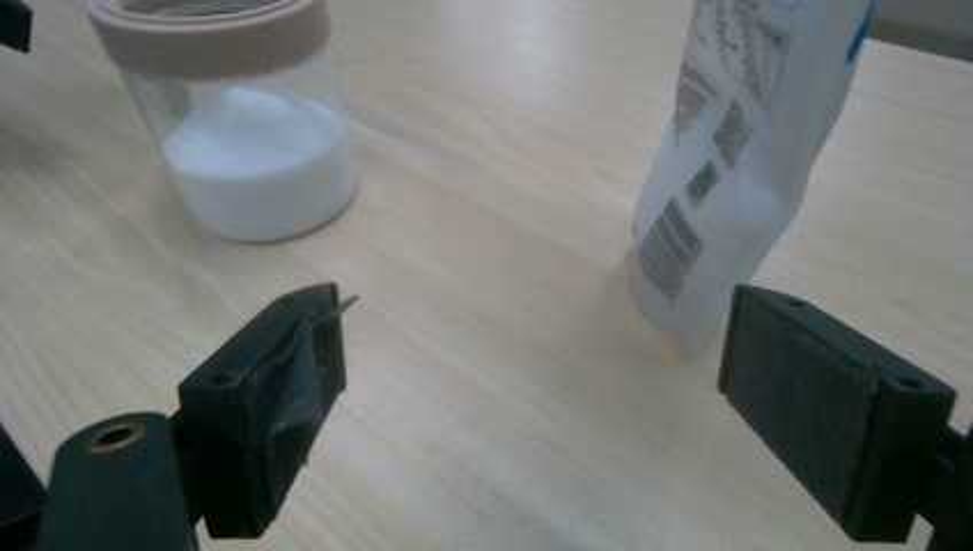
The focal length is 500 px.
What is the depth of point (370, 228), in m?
0.232
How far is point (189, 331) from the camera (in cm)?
19.0
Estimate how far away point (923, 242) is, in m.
0.235
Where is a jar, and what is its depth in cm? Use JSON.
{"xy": [223, 63], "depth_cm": 16.3}
